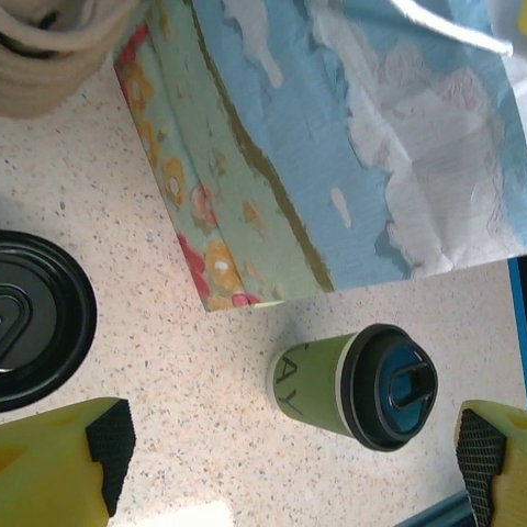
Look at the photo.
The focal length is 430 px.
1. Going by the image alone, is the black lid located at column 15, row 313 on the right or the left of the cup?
left
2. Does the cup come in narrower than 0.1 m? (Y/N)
Y
